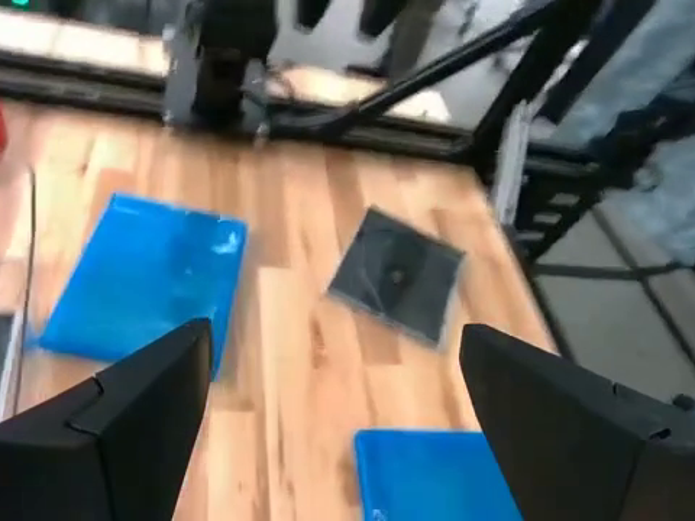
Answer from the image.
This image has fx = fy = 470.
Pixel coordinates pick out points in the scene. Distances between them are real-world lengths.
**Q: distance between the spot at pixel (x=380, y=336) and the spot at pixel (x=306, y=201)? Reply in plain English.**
The real-world distance between the spot at pixel (x=380, y=336) and the spot at pixel (x=306, y=201) is approximately 7.1 inches.

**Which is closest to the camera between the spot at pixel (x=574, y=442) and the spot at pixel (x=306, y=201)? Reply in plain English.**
The spot at pixel (x=574, y=442) and the spot at pixel (x=306, y=201) differ in depth, and the closer of them is the spot at pixel (x=574, y=442).

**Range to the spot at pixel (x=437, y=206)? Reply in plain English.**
The spot at pixel (x=437, y=206) lies at roughly 23.9 inches from the camera.

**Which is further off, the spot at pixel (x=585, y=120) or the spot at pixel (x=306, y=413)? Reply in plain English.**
Of the two, the spot at pixel (x=585, y=120) and the spot at pixel (x=306, y=413), the farther is the spot at pixel (x=585, y=120).

